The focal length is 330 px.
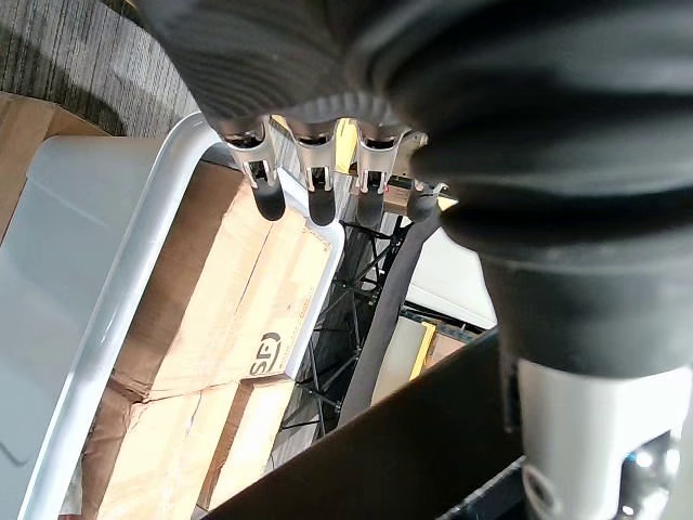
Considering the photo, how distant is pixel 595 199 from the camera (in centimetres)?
4.5

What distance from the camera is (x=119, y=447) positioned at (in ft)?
1.04

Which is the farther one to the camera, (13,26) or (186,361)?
(13,26)

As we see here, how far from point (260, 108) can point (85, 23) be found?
2.591 ft

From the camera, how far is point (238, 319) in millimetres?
418

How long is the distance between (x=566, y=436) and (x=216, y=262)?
1.118 ft

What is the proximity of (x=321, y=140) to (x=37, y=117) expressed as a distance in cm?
50.8

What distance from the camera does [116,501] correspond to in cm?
33.5

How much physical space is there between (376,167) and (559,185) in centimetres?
11.4

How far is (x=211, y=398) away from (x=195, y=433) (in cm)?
4.9

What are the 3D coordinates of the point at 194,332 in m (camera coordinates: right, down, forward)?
(-0.171, 0.063, 0.348)

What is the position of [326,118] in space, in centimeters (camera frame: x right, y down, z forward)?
(-0.8, -4.1, 8.8)

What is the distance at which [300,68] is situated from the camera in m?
0.07

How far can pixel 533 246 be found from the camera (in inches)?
1.94

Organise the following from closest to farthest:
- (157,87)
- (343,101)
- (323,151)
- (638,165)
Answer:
(638,165)
(343,101)
(323,151)
(157,87)

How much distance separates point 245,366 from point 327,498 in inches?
17.13

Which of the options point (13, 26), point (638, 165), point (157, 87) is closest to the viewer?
point (638, 165)

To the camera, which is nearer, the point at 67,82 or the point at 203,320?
the point at 203,320

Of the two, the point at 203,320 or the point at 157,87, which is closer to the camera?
the point at 203,320

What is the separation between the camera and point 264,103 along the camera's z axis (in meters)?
0.08

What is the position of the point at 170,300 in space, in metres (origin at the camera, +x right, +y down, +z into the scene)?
(-0.184, 0.028, 0.326)

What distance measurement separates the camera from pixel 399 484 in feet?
0.25

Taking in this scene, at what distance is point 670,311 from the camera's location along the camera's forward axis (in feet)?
0.15
